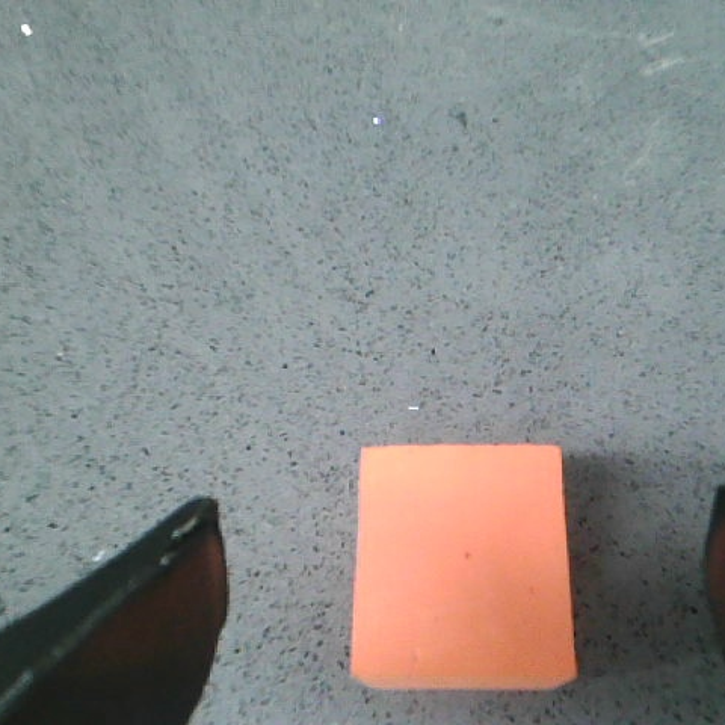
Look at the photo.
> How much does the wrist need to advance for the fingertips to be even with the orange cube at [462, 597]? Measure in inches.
2.5in
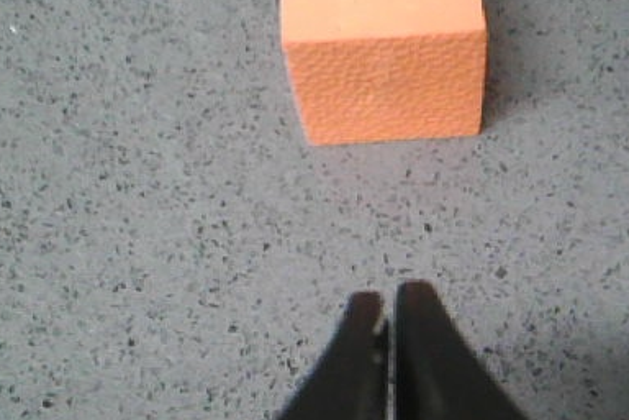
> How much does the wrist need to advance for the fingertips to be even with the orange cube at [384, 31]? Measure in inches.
4.9in
